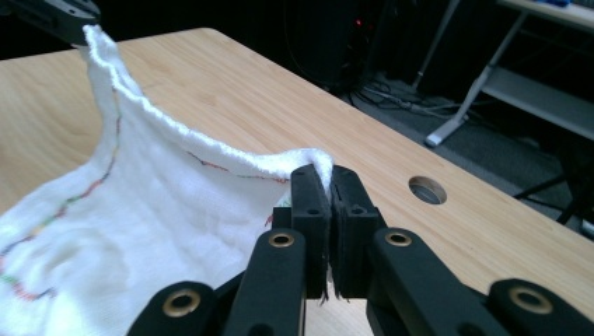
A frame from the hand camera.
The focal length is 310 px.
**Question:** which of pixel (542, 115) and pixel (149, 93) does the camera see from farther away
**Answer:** pixel (542, 115)

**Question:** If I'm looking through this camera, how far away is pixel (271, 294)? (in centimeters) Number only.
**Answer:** 5.3

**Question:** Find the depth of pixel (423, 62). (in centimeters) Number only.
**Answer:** 209.0

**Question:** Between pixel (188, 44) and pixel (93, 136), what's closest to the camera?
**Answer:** pixel (93, 136)

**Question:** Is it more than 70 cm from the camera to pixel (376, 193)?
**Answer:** nope

